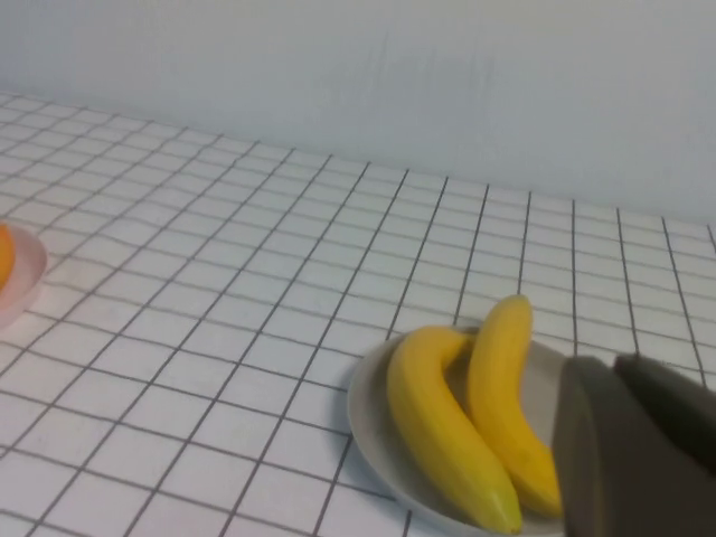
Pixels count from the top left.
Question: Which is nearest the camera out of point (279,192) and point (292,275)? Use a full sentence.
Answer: Of point (279,192) and point (292,275), the lower depth value goes to point (292,275).

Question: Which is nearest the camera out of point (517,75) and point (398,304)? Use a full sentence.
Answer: Of point (517,75) and point (398,304), the lower depth value goes to point (398,304).

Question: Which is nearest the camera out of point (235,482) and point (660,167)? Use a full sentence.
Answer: Of point (235,482) and point (660,167), the lower depth value goes to point (235,482).

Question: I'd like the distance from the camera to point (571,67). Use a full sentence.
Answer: In camera coordinates, point (571,67) has a depth of 69.4 centimetres.

